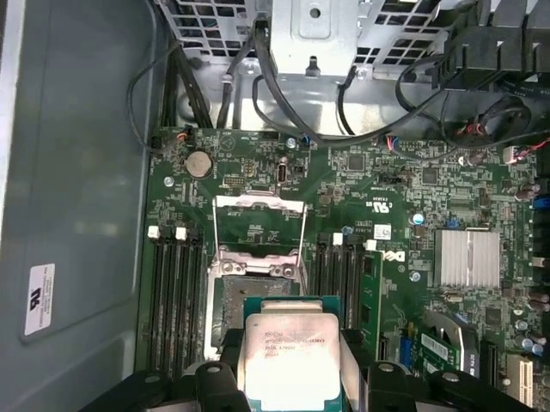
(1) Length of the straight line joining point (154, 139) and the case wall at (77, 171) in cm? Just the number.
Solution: 9.1
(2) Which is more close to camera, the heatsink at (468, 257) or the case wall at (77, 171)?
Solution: case wall
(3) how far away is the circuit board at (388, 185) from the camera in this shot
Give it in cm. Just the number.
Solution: 26.6
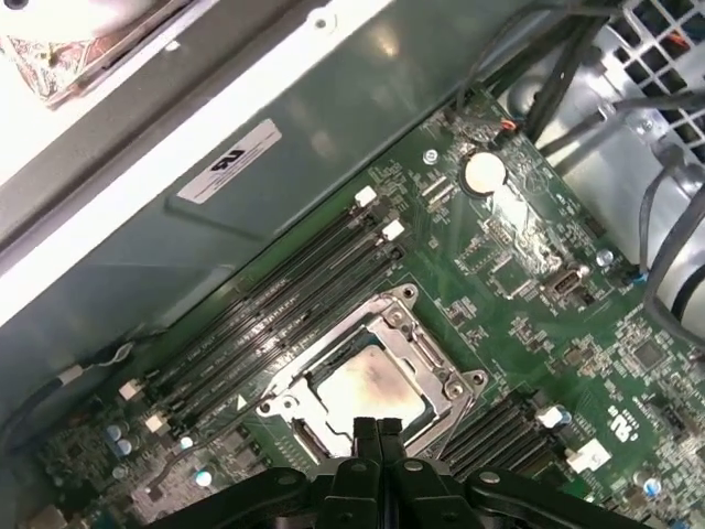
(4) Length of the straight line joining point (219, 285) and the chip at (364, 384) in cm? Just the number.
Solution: 8.9
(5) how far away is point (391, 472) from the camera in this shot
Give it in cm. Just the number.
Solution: 11.5
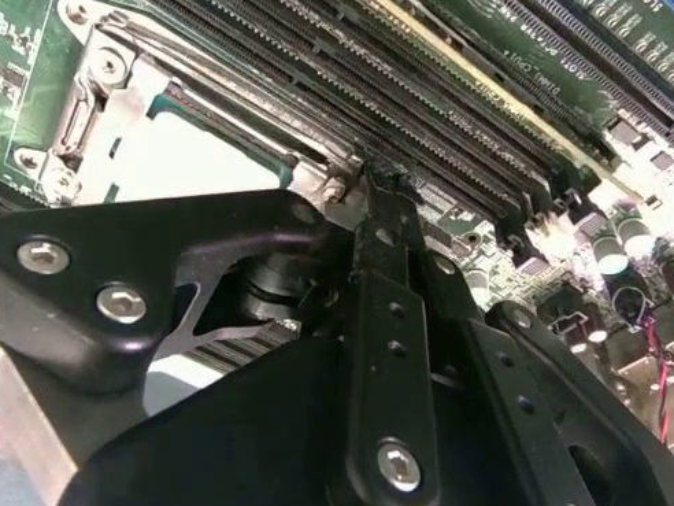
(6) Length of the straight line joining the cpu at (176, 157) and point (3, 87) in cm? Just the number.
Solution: 5.3
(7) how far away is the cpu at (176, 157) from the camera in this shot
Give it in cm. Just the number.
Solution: 15.0
